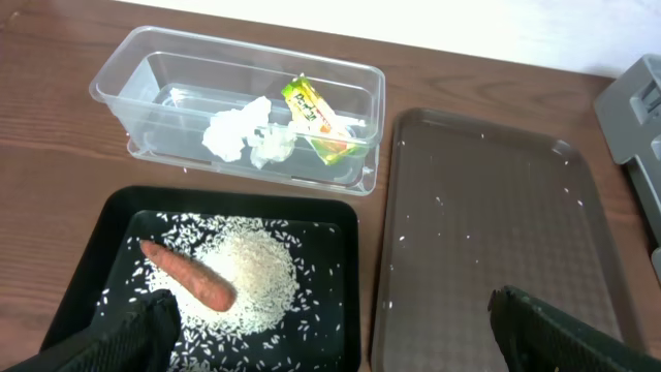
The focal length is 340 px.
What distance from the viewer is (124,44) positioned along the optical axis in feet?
1.300

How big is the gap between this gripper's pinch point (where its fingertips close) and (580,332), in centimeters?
5.8

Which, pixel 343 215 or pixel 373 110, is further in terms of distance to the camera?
pixel 373 110

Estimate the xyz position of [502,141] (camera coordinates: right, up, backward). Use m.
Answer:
(0.271, 0.073, -0.532)

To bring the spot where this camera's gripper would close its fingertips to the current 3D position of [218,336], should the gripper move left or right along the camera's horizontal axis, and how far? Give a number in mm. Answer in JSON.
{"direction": "left", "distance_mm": 113}

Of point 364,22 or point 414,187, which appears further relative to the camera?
point 364,22

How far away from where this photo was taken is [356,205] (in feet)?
1.434

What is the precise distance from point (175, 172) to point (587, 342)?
45.2cm

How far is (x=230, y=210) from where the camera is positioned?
0.398 meters

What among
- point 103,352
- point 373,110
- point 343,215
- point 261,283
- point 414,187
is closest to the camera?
point 103,352

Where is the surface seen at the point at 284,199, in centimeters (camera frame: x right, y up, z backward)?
(-5.5, -1.5, -38.7)

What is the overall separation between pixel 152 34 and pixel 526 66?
0.658m

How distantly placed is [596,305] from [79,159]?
66.8 cm

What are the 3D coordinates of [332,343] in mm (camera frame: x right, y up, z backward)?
(-1, -160, -341)

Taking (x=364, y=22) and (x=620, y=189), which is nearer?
(x=620, y=189)

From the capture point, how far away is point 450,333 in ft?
1.183

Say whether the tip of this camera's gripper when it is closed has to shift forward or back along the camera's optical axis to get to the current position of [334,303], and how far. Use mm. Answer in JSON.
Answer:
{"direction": "forward", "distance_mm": 268}

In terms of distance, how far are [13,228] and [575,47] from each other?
35.78 inches

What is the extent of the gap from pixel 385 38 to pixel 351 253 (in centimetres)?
45.6

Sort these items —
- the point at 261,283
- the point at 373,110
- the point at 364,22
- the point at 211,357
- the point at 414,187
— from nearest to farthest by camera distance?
the point at 211,357 < the point at 261,283 < the point at 373,110 < the point at 414,187 < the point at 364,22

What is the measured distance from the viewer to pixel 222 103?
49.9 cm

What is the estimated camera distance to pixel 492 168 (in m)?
0.496

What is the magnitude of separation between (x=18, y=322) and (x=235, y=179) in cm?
25.5

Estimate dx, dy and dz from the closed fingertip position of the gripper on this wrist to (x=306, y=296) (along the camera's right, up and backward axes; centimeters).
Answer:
(-2.8, -8.5, -26.8)

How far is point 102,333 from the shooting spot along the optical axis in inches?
2.62

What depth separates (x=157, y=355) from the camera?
85mm

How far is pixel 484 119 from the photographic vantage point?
559mm
